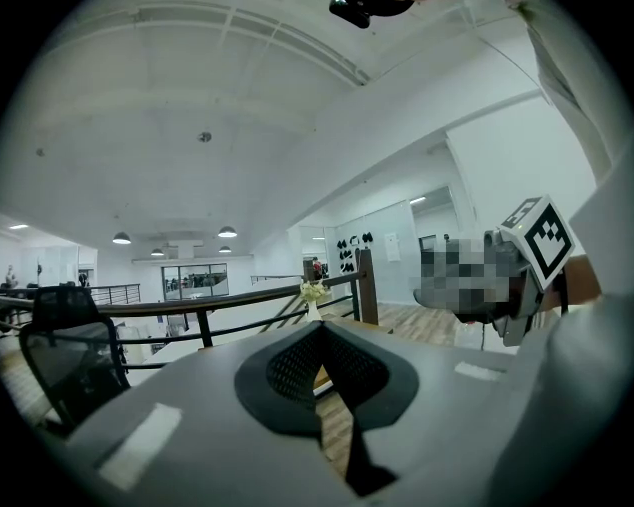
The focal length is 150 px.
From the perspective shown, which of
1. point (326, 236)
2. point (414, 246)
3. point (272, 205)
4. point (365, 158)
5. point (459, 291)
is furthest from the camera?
point (326, 236)

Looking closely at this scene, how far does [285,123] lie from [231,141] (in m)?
1.023

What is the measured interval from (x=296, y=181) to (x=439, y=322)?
3524 mm

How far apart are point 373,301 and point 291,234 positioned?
8.839 feet

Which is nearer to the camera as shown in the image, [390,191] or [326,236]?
[390,191]

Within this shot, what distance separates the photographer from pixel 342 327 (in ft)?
0.310

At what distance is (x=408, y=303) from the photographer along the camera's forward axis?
122.55 inches

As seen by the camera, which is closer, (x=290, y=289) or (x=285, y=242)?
(x=290, y=289)

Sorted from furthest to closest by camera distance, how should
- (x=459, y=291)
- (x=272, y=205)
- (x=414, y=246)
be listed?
(x=272, y=205), (x=414, y=246), (x=459, y=291)

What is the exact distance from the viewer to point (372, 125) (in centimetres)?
138.1

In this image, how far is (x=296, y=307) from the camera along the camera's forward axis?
269.3 cm

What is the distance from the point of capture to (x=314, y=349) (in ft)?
0.300

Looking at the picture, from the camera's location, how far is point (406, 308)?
2.935 metres

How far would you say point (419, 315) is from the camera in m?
2.412

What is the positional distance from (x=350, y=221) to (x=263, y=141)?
302.9 centimetres

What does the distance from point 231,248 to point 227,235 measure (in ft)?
7.035

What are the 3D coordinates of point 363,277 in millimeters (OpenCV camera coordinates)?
(557, 289, 1759)

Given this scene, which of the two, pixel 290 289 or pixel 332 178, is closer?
pixel 290 289

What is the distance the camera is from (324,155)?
2057 mm

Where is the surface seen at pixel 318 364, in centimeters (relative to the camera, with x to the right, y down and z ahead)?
(0.1, 8.0, 9.5)

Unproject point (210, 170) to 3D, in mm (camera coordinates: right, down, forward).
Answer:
(-2262, -1751, 2597)

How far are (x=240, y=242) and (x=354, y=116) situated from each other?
543.6 centimetres

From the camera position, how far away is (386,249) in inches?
139.17
